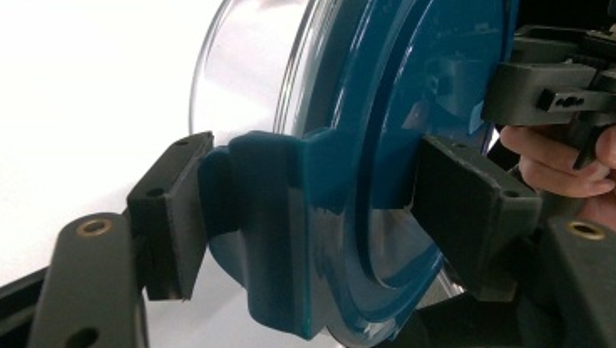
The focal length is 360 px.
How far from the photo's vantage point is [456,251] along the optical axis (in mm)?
91

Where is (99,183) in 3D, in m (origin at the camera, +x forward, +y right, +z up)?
(0.164, -0.097, -0.004)

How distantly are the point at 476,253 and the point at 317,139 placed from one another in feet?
0.14

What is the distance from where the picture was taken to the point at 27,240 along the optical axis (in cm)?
13.9

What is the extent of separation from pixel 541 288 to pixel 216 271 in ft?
0.49

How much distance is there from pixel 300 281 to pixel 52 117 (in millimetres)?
147

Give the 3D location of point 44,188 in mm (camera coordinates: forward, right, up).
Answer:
(149, -112, -6)

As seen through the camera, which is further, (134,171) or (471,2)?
(134,171)

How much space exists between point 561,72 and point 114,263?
0.16m

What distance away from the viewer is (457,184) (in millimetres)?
91

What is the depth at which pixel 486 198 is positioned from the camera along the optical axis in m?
0.08

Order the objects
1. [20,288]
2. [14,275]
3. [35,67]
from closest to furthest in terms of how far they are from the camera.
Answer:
[20,288]
[14,275]
[35,67]

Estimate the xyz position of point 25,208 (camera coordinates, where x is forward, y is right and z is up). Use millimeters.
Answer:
(142, -115, -14)

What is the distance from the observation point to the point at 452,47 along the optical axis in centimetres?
10.7

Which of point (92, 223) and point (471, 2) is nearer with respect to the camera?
point (92, 223)

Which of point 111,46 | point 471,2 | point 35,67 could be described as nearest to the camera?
point 471,2

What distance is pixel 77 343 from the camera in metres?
0.05

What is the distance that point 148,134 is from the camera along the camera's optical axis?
0.19 meters

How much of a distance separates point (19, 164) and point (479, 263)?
173 mm

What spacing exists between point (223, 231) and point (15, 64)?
0.14 meters

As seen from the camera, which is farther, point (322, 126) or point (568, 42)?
point (568, 42)

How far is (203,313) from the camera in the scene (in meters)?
0.17

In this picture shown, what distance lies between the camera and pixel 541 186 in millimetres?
225
